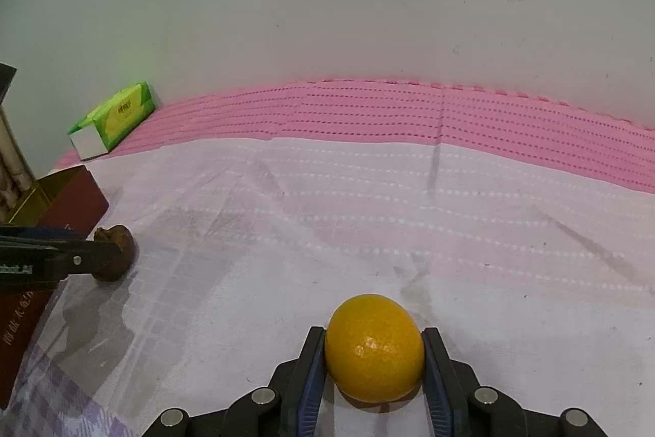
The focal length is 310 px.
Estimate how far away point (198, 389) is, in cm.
11.6
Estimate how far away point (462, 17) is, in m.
0.26
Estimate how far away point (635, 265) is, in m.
0.14
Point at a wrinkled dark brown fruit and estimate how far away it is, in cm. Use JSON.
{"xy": [119, 234], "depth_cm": 16.1}
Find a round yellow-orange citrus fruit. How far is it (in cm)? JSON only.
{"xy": [373, 343], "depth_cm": 9.6}
